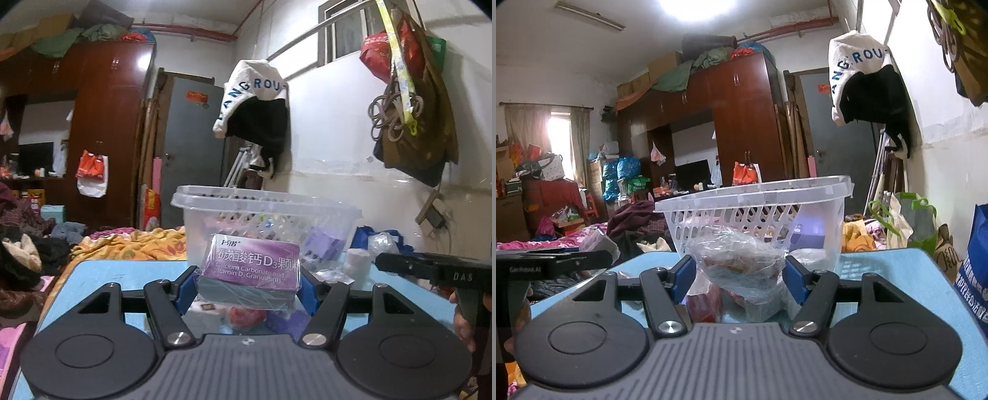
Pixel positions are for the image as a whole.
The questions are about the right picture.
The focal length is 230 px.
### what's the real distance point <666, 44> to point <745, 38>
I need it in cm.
123.3 cm

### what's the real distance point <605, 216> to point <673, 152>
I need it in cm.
150.2 cm

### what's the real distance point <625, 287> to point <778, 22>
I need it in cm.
353.9 cm

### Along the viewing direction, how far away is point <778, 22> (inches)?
95.3 in

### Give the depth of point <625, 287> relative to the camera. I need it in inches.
3.3 in

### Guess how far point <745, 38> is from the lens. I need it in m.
2.615 m

